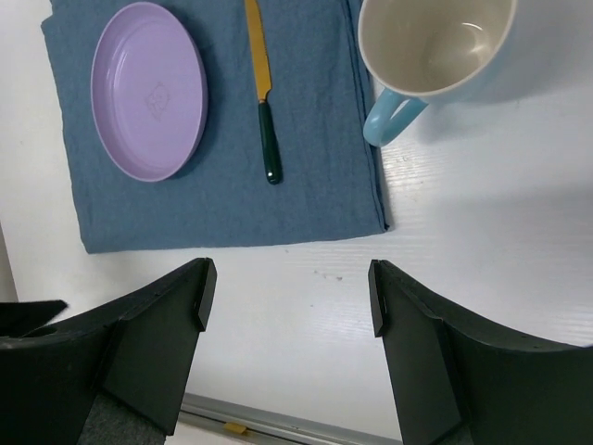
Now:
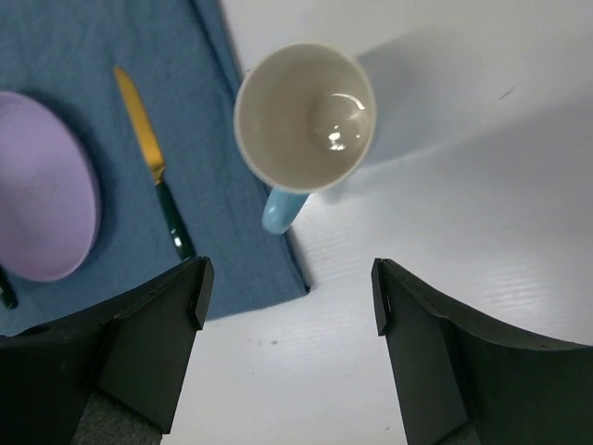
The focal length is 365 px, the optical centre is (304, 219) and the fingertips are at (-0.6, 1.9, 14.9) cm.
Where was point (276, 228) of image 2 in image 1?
[375, 139]
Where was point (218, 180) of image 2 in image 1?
[319, 104]
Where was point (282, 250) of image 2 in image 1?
[369, 181]
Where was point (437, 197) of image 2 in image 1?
[552, 147]
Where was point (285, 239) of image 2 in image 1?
[375, 171]
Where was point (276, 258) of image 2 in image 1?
[362, 188]
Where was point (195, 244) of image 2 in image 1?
[284, 167]
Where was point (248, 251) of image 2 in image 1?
[335, 180]
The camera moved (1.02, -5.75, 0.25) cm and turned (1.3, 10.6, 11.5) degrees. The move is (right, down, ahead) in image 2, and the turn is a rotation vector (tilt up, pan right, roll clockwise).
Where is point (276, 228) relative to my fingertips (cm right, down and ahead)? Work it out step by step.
In image 1: (375, 139)
Lens distortion: small
Corrected for the turn = (375, 139) rotated by (-1.3, -10.6, -11.5) degrees = (291, 143)
Disparity in y = 143 - 228 = -85 px
Pixels from centre = 143 - 219 = -76 px
Depth = (focal length · move down - pixels from centre · move ahead) / disparity = (365 · (-5.75) - (-76) · 0.25) / (-85) = (-2098.75 - (-19)) / (-85) = -2079.75 / (-85) = 24.5 cm
Right of the camera = (x - centre x) · depth / focal length = (276 - 304) · 24.5 / 365 = -1.9 cm
Down from the camera = (y - centre y) · depth / focal length = (228 - 219) · 24.5 / 365 = 0.6 cm
From the fingertips = (right, down, depth) - fingertips = (-1.9, 0.6, 24.5) - (-0.6, 1.9, 14.9) = (-1.3, -1.3, 9.6) cm
Between the fingers? no
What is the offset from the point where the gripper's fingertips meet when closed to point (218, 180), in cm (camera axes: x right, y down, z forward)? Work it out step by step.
In image 1: (319, 104)
Lens distortion: small
Corrected for the turn = (319, 104) rotated by (-1.3, -10.6, -11.5) degrees = (229, 117)
Disparity in y = 117 - 180 = -63 px
Pixels from centre = 117 - 219 = -102 px
Depth = (focal length · move down - pixels from centre · move ahead) / disparity = (365 · (-5.75) - (-102) · 0.25) / (-63) = (-2098.75 - (-25.5)) / (-63) = -2073.25 / (-63) = 32.9 cm
Right of the camera = (x - centre x) · depth / focal length = (218 - 304) · 32.9 / 365 = -7.8 cm
Down from the camera = (y - centre y) · depth / focal length = (180 - 219) · 32.9 / 365 = -3.5 cm
From the fingertips = (right, down, depth) - fingertips = (-7.8, -3.5, 32.9) - (-0.6, 1.9, 14.9) = (-7.2, -5.4, 18.0) cm
Between the fingers? no
